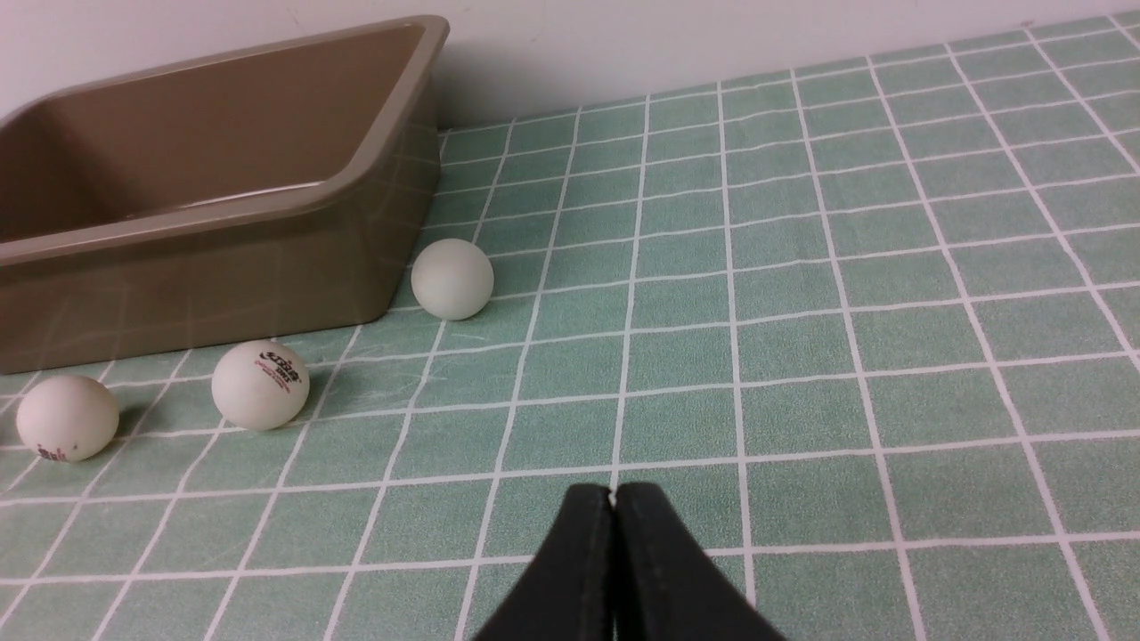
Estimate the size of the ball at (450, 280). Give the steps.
Actual span ≈ 3.9 cm
Edges: (423, 308), (481, 250)
Apparent span = √((481 - 423)² + (308 - 250)²) = 82 px
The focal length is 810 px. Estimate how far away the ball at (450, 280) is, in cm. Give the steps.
Distance from the camera = focal length × actual span / apparent span = 810 × 3.9 / 82 = 38.5 cm
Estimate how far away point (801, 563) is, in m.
0.256
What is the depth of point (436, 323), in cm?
40.4
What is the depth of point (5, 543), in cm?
34.8
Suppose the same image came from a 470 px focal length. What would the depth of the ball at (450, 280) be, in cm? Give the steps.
Distance from the camera = focal length × actual span / apparent span = 470 × 3.9 / 82 = 22.4 cm
